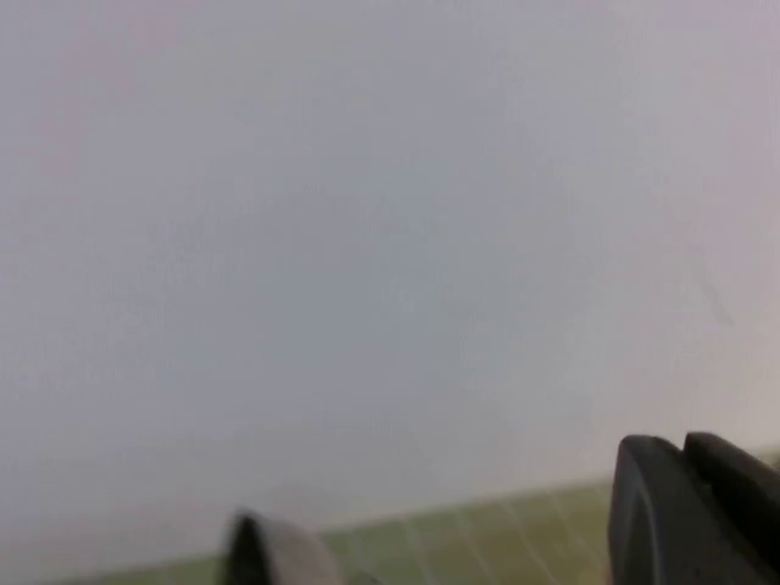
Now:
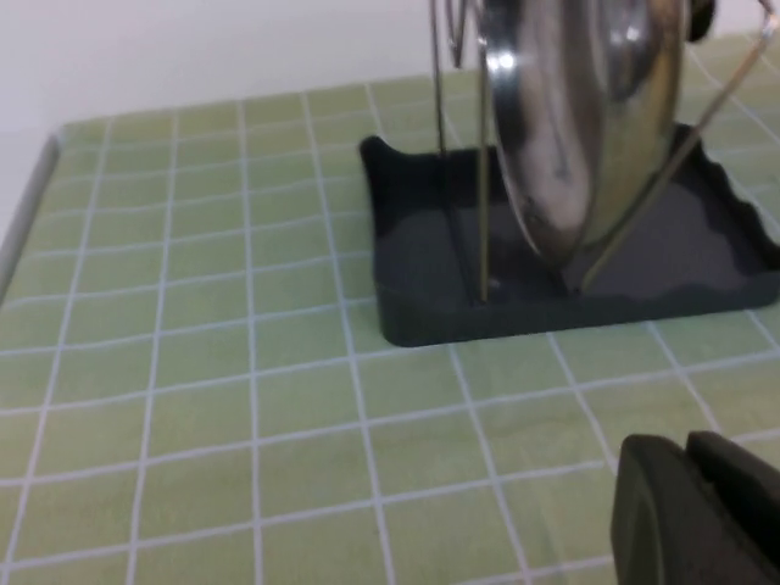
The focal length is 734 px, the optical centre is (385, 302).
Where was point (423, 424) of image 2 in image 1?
out of view
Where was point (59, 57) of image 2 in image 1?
out of view
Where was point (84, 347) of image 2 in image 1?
out of view
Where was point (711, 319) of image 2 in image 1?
out of view
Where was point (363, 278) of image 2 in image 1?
out of view
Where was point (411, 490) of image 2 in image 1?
out of view
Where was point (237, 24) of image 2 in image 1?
out of view
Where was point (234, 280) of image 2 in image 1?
out of view
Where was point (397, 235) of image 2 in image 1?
out of view
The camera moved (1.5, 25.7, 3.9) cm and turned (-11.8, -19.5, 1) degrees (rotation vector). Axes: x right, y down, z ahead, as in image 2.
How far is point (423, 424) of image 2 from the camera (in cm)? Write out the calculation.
In image 1: out of view, so can't triangulate
Depth ≈ 33.8 cm
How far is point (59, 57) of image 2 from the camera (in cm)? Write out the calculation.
In image 1: out of view, so can't triangulate
Depth ≈ 56.3 cm
